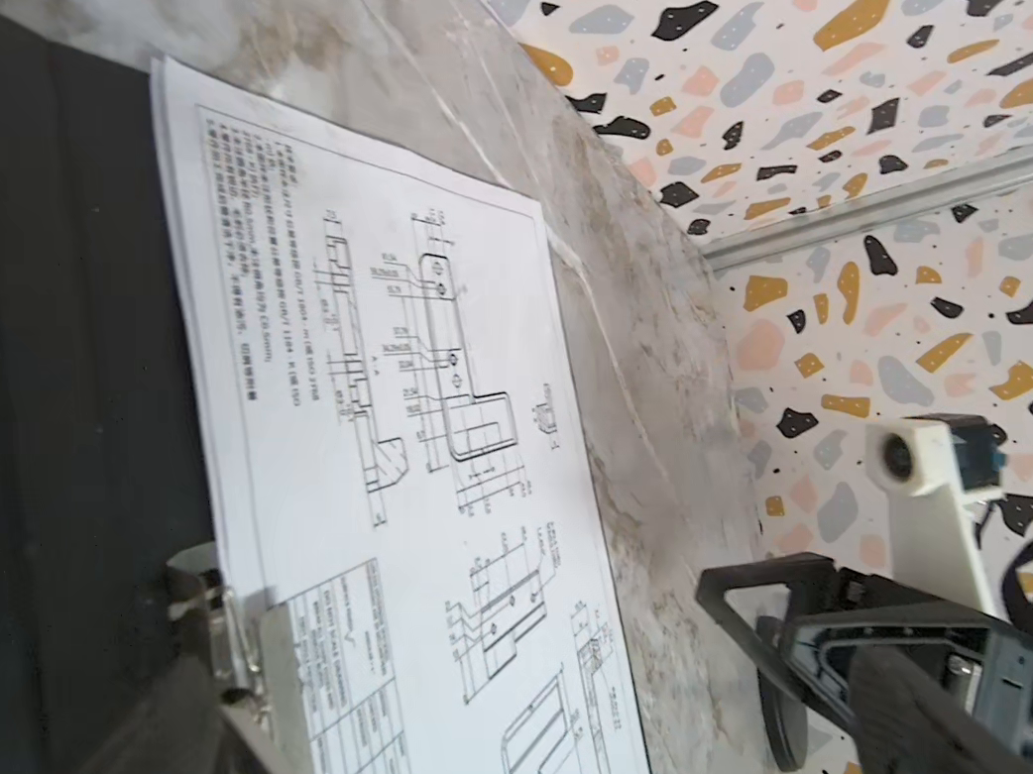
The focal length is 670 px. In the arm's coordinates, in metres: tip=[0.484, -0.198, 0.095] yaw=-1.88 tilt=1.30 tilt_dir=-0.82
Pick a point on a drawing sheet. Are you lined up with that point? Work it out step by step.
Drawing sheet: pixel (404, 512)
Spot straight below the gripper: (170, 717)
Offset right in the picture ≈ 0.065 m
Offset up in the picture ≈ 0.051 m
Picture right, in the arm's axes = (cos(yaw), sin(yaw)) = (cos(-1.88), sin(-1.88)) = (-0.304, -0.953)
Picture up, in the arm's axes = (-sin(yaw), cos(yaw)) = (0.953, -0.304)
Move = offset right × picture right + offset up × picture up = 0.065 × (-0.304, -0.953) + 0.051 × (0.953, -0.304) = (0.029, -0.077) m
Target = tip + move = (0.484, -0.198) + (0.029, -0.077) = (0.513, -0.275) m
Length of the move = √(0.029² + (-0.077)²) = 0.082 m
Lined up (within 0.02 m)? 0.082 ≥ 0.02, so no
